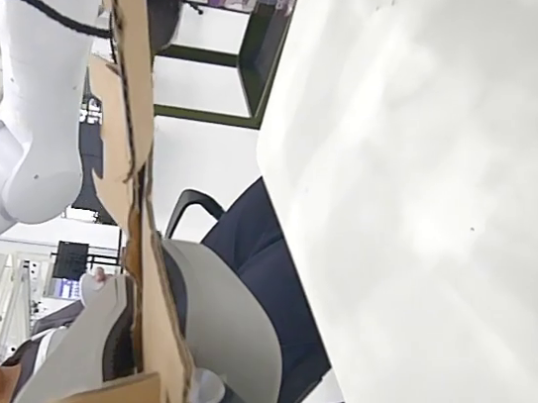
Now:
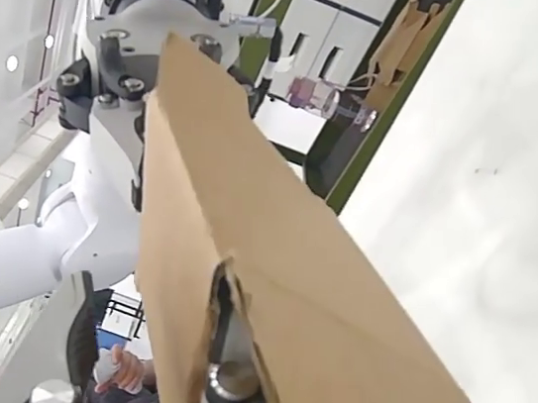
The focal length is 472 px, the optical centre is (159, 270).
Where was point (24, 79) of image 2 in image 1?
out of view
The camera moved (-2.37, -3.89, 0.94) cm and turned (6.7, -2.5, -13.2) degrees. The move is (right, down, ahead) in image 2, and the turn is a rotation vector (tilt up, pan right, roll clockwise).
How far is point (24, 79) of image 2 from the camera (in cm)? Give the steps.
Match in image 1: out of view, so can't triangulate
Depth by eye ≈ 694.0 cm
